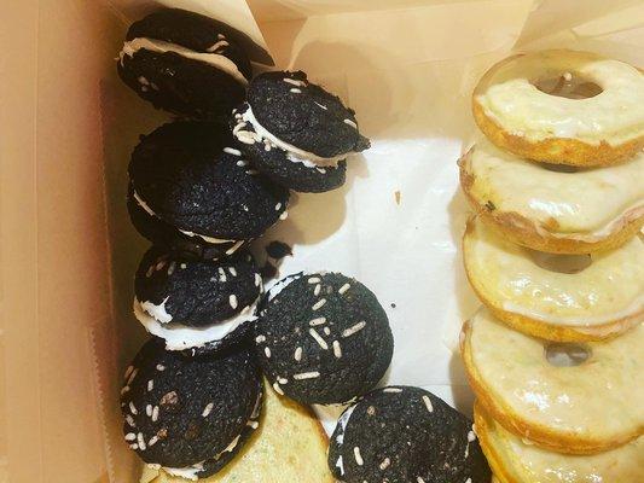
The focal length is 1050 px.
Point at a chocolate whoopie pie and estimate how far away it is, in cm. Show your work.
Position in the image: (202, 186)
Opposite edges: (133, 152), (274, 222)
Size in pixels = √((274 − 133)² + (222 − 152)²) = 157 px
True size ≈ 7.3 cm
Depth = focal length × true size / size in pixels = 1050 × 7.3 / 157 = 48.8 cm
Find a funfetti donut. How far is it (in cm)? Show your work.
Position in the image: (556, 201)
Opposite edges: (462, 184), (643, 215)
Size in pixels = √((643 − 462)² + (215 − 184)²) = 184 px
True size ≈ 7.6 cm
Depth = focal length × true size / size in pixels = 1050 × 7.6 / 184 = 43.4 cm
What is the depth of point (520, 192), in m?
0.435
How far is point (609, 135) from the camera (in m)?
0.429
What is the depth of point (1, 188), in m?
0.439
